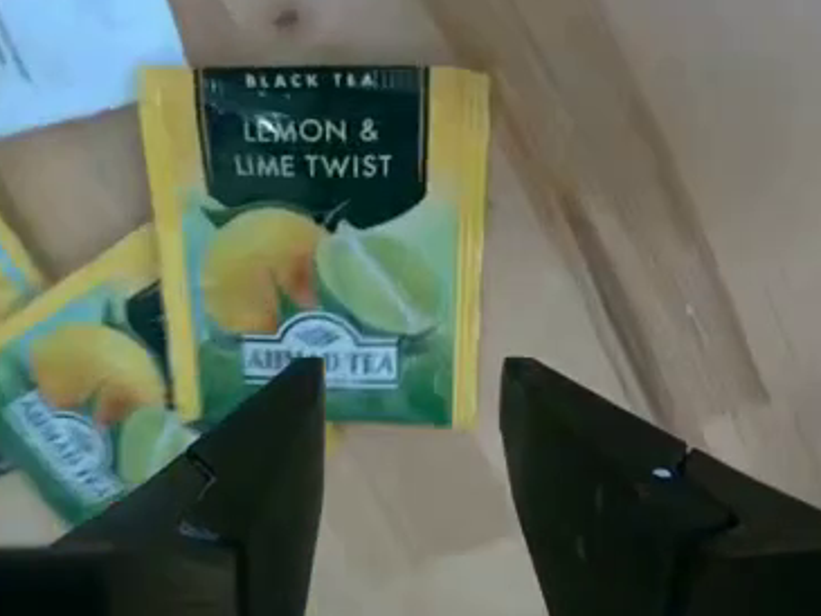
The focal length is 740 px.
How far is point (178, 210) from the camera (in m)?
0.14
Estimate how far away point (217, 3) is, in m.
0.13
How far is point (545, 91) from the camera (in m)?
0.13
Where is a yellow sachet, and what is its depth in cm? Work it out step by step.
Position in the image: (313, 243)
Edges: (160, 247), (480, 247)
Apparent span = 480 - 160 = 320 px
True span ≈ 6.3 cm
Depth = focal length * true span / apparent span = 740 * 6.3 / 320 = 14.6 cm
